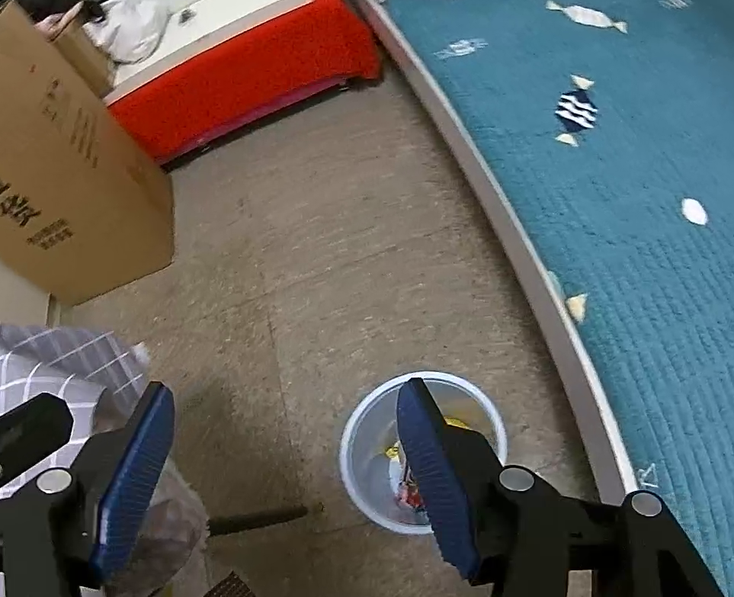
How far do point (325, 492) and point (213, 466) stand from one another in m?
0.270

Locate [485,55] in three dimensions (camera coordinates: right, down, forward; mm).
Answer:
(229, -425, 748)

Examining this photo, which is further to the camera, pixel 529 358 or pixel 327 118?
pixel 327 118

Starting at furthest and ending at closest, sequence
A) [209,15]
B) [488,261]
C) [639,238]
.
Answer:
[209,15] > [488,261] > [639,238]

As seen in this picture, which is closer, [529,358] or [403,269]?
[529,358]

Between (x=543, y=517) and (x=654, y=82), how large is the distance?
83.3cm

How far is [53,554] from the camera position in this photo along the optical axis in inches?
2.01

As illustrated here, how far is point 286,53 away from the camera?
1179 millimetres

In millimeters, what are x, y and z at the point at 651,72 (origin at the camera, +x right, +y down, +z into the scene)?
(518, -374, 646)

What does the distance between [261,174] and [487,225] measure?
681mm

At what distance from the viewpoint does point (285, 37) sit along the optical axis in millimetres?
1134

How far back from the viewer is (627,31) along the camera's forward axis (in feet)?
2.291

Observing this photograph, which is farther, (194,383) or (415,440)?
(194,383)

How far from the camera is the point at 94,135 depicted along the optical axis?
39.44 inches

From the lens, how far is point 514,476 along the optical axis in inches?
3.31

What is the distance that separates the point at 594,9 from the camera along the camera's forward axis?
29.24 inches

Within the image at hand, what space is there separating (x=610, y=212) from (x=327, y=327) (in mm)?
687

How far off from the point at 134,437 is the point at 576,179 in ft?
2.126

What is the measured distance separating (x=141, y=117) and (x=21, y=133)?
1.530 ft

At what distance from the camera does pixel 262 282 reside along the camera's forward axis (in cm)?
117.4

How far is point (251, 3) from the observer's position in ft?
3.644

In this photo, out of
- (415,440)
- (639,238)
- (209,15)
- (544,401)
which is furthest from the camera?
(209,15)

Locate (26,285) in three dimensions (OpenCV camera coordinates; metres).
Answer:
(-1.027, -0.027, 1.163)
